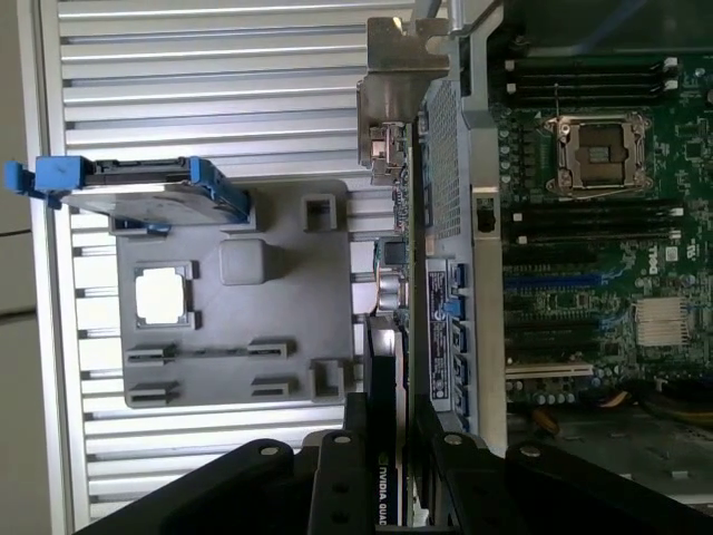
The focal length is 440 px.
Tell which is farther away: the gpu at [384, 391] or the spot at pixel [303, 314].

The spot at pixel [303, 314].

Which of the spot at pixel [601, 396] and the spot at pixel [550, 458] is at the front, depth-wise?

The spot at pixel [550, 458].

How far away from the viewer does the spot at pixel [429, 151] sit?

About 14.5 inches.

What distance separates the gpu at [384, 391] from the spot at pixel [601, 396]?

About 13.0 inches.

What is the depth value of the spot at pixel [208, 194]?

About 11.4 inches.

